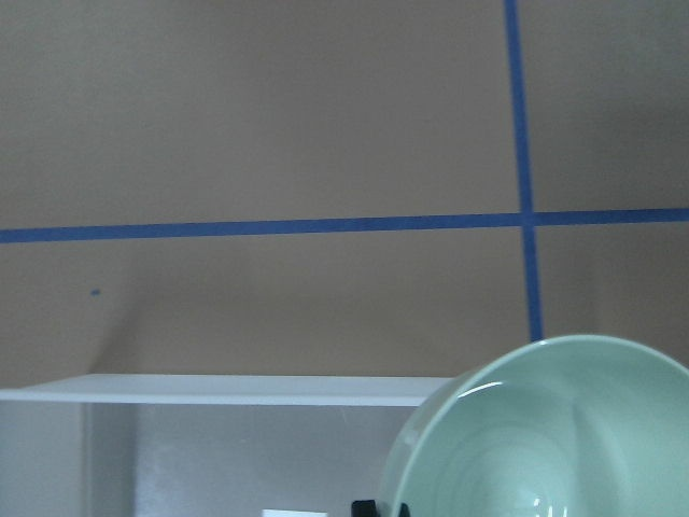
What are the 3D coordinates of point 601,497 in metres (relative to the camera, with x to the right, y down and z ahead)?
(0.106, 0.098, 0.207)

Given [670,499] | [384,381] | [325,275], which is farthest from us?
[325,275]

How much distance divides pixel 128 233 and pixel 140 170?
47mm

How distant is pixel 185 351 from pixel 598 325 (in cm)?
30.2

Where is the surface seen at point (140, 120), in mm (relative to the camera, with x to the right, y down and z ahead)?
(-151, -105, 371)

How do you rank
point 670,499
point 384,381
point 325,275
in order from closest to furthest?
point 670,499 → point 384,381 → point 325,275

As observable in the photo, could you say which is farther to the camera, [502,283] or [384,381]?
[502,283]

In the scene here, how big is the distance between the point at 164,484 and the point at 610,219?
1.244ft

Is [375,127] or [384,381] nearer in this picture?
[384,381]

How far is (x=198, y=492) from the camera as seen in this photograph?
1.179ft

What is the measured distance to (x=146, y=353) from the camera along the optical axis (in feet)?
1.196

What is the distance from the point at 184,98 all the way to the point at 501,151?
0.781 feet

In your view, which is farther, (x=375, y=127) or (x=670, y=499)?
(x=375, y=127)

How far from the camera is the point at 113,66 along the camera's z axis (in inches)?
14.65

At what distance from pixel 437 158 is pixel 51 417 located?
338mm

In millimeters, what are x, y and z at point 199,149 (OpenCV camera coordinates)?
(-107, -83, 370)

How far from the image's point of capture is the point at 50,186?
36.8 centimetres

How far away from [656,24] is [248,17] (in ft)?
1.012

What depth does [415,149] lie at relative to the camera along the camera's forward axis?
371mm

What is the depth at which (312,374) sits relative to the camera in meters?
0.365

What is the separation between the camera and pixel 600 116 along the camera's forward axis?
1.226 feet

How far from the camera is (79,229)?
36.7cm

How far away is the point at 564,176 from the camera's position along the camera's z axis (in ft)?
1.220
